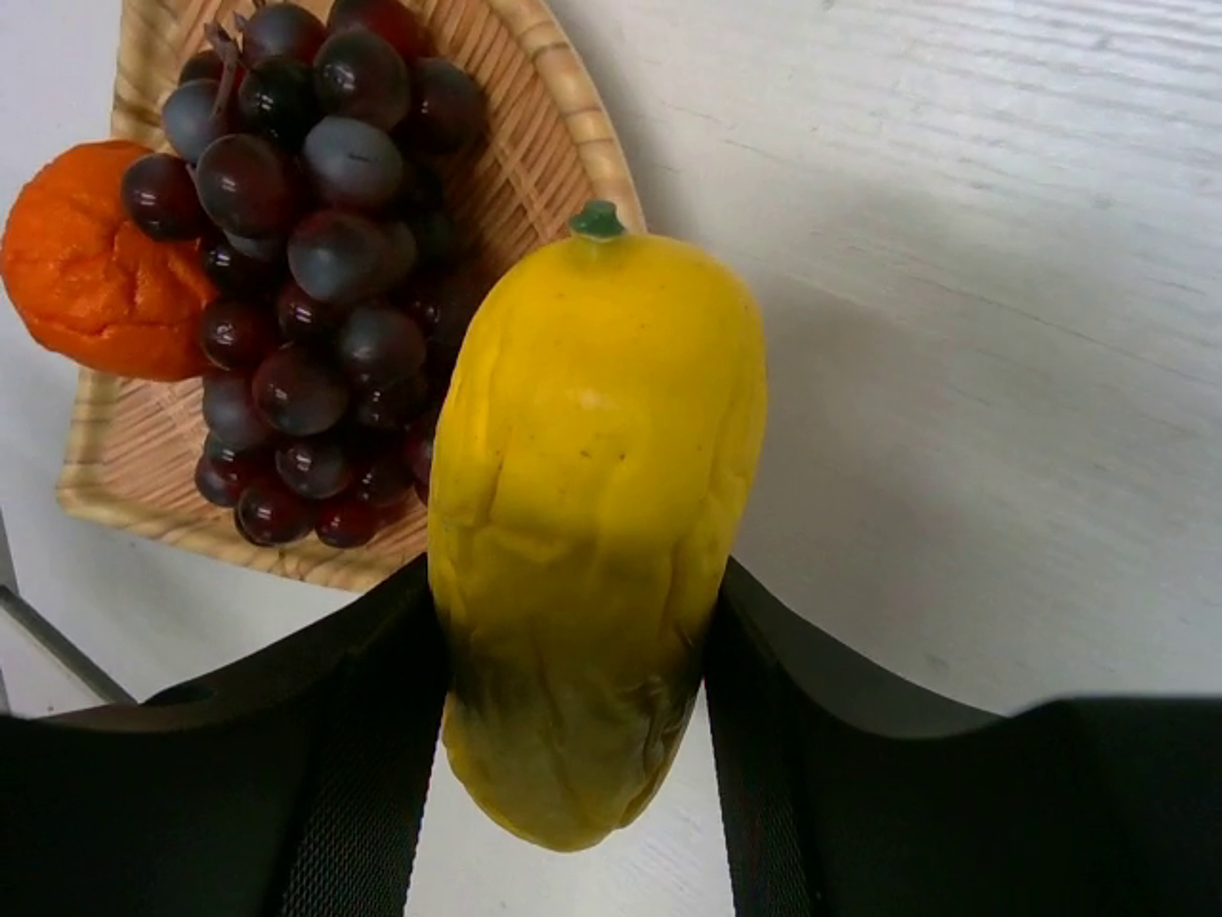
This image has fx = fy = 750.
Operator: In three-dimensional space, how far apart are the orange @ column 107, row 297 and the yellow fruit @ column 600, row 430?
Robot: The direct distance between the orange @ column 107, row 297 and the yellow fruit @ column 600, row 430 works out to 16.7 centimetres.
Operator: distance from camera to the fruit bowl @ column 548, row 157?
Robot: The estimated depth of the fruit bowl @ column 548, row 157 from the camera is 17.2 centimetres.
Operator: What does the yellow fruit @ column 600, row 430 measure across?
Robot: To grasp the yellow fruit @ column 600, row 430, the gripper must open about 4.1 centimetres.
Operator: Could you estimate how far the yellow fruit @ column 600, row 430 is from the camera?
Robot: Looking through the camera, the yellow fruit @ column 600, row 430 is about 8.7 centimetres away.
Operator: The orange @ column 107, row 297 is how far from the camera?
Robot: From where the picture was taken, the orange @ column 107, row 297 is about 18.8 centimetres away.
